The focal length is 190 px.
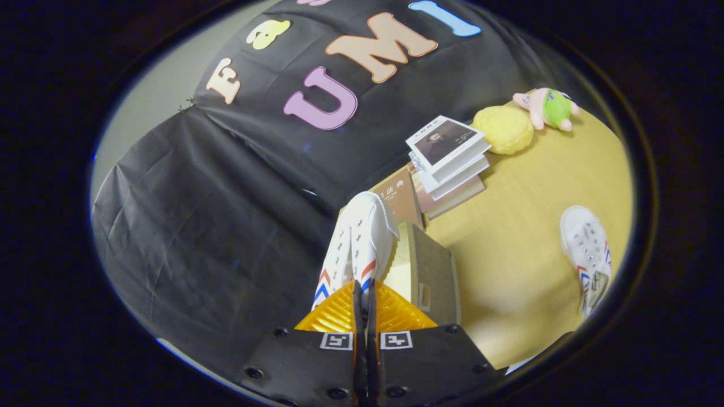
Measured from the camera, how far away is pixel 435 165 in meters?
0.38

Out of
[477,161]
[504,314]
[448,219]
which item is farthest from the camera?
[448,219]

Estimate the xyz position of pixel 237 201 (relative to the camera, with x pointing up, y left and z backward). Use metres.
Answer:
(0.048, 0.587, -0.705)

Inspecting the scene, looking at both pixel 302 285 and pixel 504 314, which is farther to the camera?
pixel 302 285

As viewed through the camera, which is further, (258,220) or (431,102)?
(258,220)

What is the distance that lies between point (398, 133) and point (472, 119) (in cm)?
34.1

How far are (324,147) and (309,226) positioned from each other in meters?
0.46

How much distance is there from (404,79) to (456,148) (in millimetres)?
452

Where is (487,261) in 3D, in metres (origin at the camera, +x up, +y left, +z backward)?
(-0.110, -0.229, -0.283)

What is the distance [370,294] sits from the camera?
114mm

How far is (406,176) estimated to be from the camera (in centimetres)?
58.1

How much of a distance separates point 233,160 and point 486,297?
1134 mm

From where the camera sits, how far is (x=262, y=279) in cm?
62.4

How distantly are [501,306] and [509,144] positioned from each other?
0.39 metres

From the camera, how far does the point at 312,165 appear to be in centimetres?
91.1

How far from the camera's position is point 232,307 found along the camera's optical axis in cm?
46.6

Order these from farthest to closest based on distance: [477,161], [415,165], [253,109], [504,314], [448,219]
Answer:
[253,109]
[415,165]
[448,219]
[477,161]
[504,314]

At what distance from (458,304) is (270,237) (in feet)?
2.53

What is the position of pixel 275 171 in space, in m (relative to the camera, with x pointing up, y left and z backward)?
(0.239, 0.483, -0.885)

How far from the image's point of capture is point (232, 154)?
741 millimetres

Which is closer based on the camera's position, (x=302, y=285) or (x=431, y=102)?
(x=431, y=102)

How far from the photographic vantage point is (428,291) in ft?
0.68

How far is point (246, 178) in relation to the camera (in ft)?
2.56
